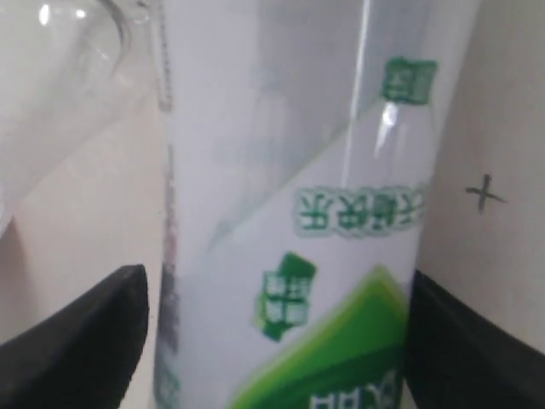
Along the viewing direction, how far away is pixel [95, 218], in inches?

Estimated at 6.3 inches.

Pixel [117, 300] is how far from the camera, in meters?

About 0.097 meters from the camera.

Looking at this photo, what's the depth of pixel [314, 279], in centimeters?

That's 7.4 centimeters.

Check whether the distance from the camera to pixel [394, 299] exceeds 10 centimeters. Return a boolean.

false

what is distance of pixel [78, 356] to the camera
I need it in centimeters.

The depth is 8.0 centimeters.

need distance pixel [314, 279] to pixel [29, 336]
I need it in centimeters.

The distance is about 5.5 centimeters.

